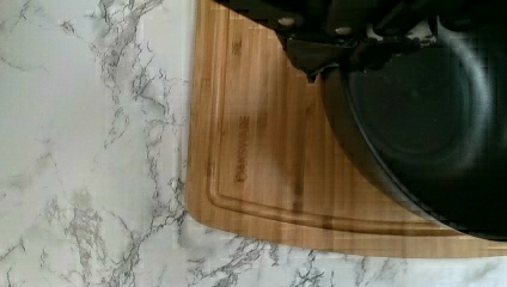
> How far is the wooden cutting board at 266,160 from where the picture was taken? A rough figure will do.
27 centimeters.
